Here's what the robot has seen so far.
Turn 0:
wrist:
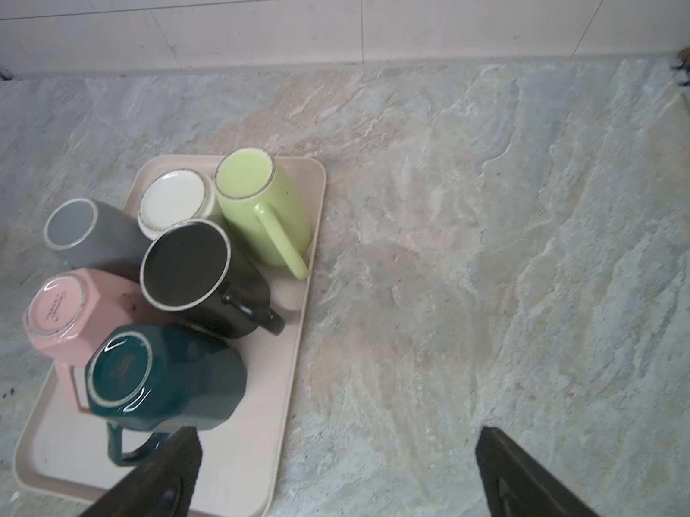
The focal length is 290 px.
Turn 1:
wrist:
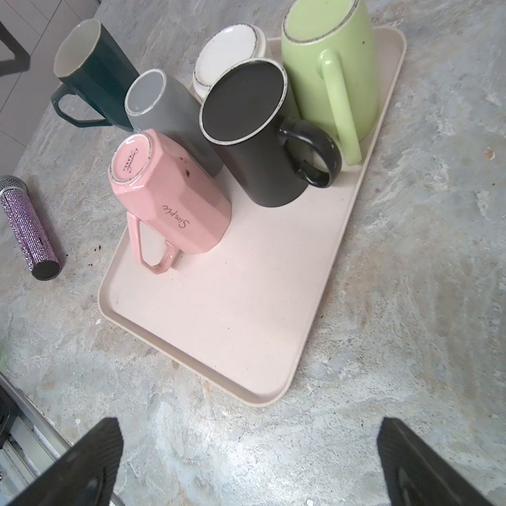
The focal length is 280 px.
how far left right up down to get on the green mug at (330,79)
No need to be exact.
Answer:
0.07 meters right and 0.11 meters up, roughly.
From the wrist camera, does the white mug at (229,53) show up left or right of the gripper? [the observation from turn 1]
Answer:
Easy: left.
